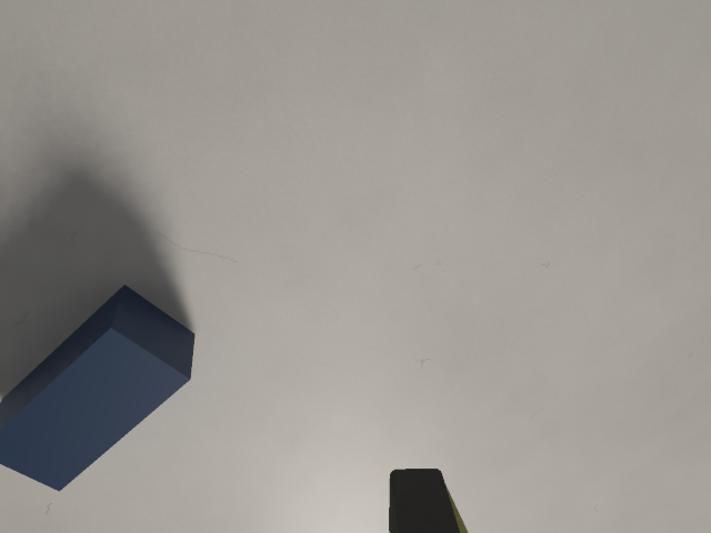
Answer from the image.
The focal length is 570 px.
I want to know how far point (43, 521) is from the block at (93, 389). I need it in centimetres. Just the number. 7.4
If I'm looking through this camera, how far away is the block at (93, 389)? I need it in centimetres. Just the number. 13.2
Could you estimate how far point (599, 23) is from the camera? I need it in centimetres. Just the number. 12.9
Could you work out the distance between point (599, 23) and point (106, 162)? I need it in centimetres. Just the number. 11.4
